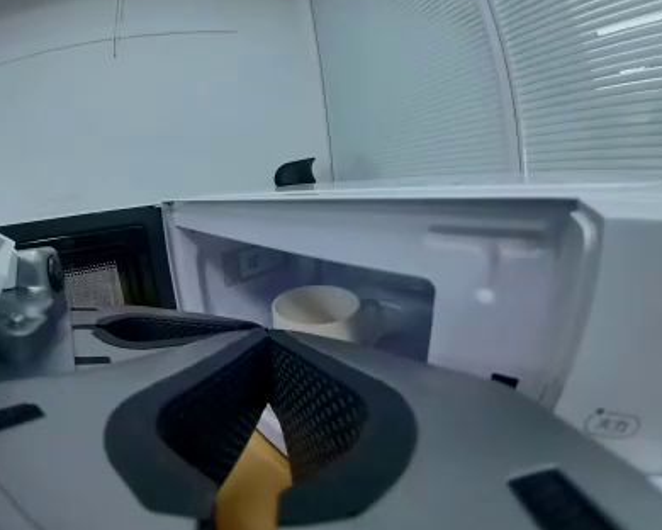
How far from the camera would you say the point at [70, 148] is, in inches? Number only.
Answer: 40.2
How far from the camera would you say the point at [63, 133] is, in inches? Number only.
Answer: 38.0
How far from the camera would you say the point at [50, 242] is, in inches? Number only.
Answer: 6.7
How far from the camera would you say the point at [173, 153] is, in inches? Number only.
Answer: 53.7
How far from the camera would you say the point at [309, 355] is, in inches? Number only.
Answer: 3.5
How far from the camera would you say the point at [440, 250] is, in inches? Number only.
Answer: 3.8
